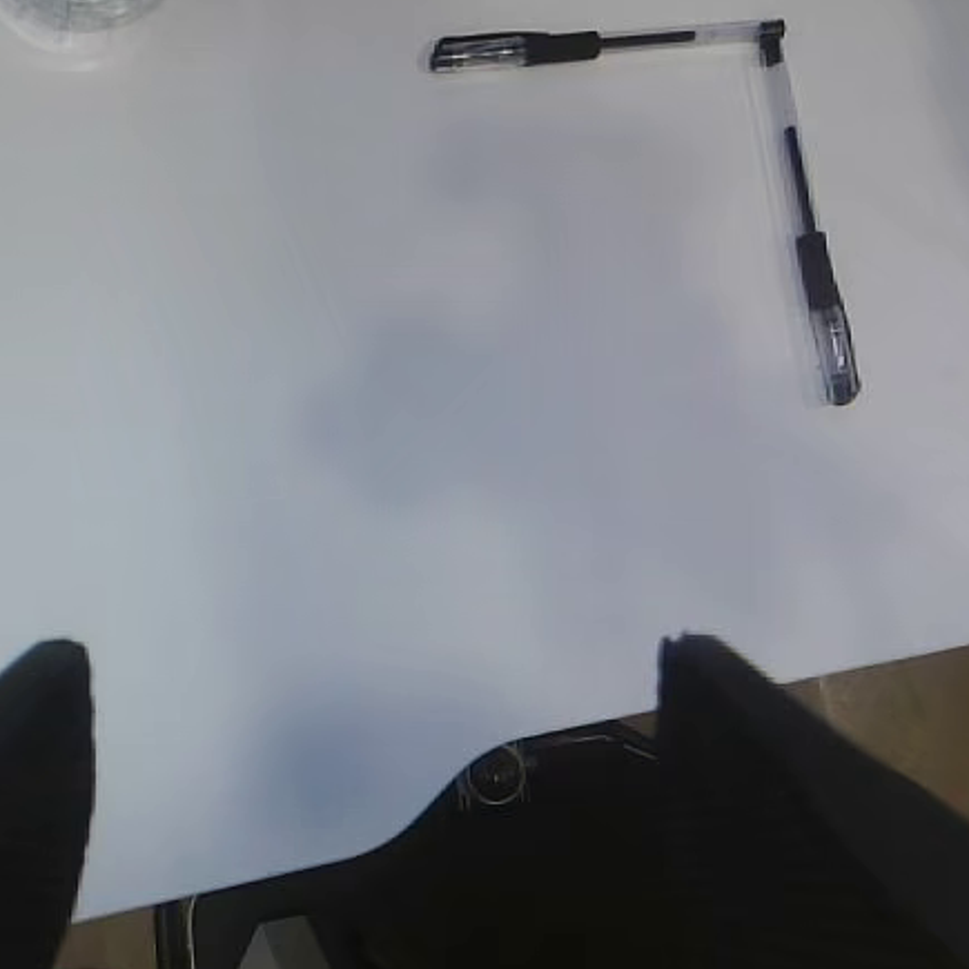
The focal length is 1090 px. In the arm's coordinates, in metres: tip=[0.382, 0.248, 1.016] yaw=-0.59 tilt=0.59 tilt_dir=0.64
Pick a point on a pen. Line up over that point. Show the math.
Pen: at (486, 50)
Going straight down, the gripper lands at: (204, 662)
Gap right in the image ≈ 0.099 m
Gap up in the image ≈ 0.225 m
Image right, in the arm's axes = (cos(yaw), sin(yaw)) = (cos(-0.59), sin(-0.59)) = (0.831, -0.556)
Image up, in the arm's axes = (-sin(yaw), cos(yaw)) = (0.556, 0.831)
Move = gap right × image right + gap up × image up = 0.099 × (0.831, -0.556) + 0.225 × (0.556, 0.831) = (0.207, 0.132) m
Target = tip + move = (0.382, 0.248) + (0.207, 0.132) = (0.589, 0.380) m
Length of the move = √(0.207² + 0.132²) = 0.246 m
Lined up before moving (within 0.02 m)? 0.246 ≥ 0.02, so no
